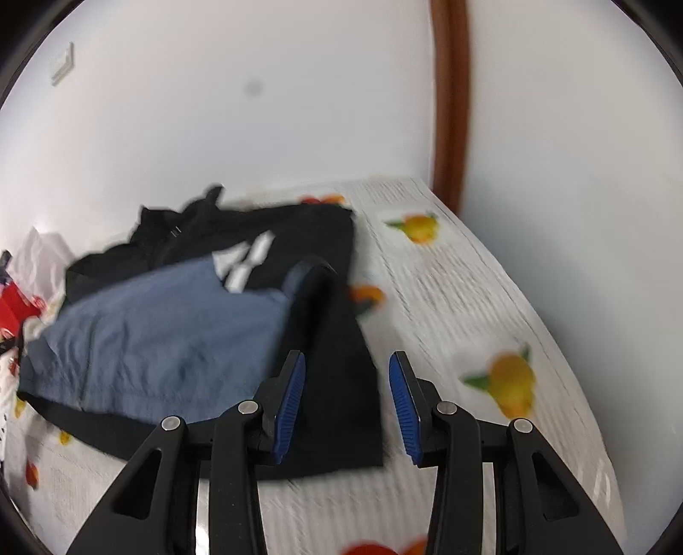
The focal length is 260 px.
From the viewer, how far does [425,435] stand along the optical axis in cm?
6.8

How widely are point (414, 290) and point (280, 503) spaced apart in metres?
0.23

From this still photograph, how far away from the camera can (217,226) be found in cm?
37.1

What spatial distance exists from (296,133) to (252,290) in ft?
1.04

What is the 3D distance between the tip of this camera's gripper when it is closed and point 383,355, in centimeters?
9.8

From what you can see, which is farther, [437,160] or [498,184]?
[437,160]

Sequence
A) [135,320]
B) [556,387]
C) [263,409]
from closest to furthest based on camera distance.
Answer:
1. [263,409]
2. [556,387]
3. [135,320]

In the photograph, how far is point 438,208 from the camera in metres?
0.38

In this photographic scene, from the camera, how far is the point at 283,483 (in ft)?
0.49

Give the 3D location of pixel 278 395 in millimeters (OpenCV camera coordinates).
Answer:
(-24, 35, 84)

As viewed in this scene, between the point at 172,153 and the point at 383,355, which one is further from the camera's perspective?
the point at 172,153

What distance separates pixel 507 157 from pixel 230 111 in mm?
457

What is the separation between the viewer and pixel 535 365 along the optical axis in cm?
19.4

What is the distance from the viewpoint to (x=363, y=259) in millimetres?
308

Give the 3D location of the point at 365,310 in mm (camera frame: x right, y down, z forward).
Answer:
(16, 19, 256)

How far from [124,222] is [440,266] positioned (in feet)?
2.18

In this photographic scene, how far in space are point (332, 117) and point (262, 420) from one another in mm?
471

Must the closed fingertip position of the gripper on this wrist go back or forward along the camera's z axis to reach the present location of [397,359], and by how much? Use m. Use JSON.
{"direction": "back", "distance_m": 0.020}

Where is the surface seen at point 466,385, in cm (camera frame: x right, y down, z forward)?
(9.6, 7.7, 19.3)

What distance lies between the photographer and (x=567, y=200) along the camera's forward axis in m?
0.22

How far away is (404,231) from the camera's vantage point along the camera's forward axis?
343 millimetres

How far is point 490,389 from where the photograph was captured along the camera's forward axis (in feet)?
0.61

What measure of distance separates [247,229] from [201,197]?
8.38 inches

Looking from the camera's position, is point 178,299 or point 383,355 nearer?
point 383,355

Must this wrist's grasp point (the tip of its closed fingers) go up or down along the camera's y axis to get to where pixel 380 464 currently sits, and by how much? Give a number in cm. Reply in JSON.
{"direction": "down", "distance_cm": 8.5}

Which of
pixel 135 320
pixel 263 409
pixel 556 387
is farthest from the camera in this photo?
pixel 135 320

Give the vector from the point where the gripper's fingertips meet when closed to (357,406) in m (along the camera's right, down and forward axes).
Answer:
(0.005, 0.044, 0.045)
